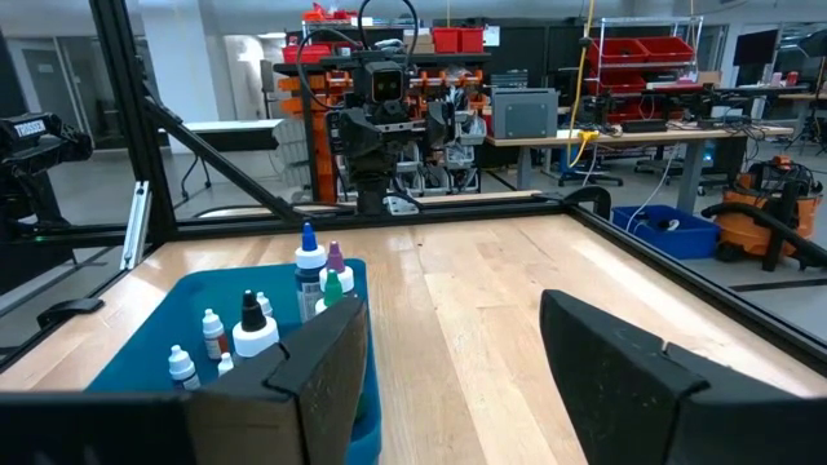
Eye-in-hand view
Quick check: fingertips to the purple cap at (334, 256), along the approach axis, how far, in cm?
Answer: 21.4 cm
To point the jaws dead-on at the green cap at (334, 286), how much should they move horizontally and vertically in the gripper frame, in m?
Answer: 0.067 m to the left / 0.081 m down
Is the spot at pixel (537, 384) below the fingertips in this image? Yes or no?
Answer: yes
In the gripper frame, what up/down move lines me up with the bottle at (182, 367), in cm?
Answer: 15.9 cm down
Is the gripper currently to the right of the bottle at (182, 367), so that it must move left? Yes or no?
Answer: yes
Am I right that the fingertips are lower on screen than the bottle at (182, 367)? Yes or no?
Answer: no
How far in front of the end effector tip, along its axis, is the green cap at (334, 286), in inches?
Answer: 6.5 in
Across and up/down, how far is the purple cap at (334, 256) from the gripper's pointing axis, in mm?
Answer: 75 mm to the left / 79 mm down
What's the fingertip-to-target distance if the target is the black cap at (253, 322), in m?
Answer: 0.193 m
